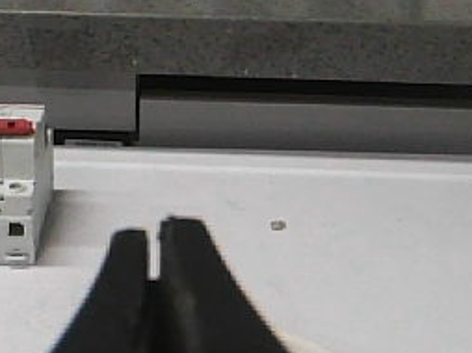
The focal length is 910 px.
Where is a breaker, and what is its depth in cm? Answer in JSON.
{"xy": [10, 145], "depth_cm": 46.6}
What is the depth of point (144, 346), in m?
0.085
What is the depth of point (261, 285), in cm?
46.2
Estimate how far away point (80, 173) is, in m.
0.567
